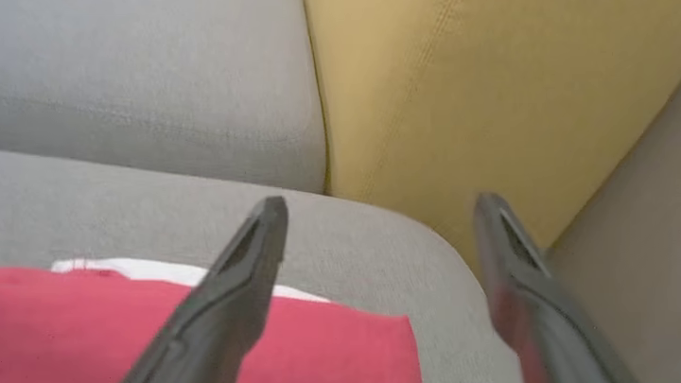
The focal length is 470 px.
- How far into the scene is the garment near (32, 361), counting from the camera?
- Approximately 6.4 inches.
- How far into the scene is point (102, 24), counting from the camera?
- Approximately 20.1 inches.
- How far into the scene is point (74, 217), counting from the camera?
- Approximately 11.9 inches.
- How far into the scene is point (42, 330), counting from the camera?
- Approximately 6.5 inches.
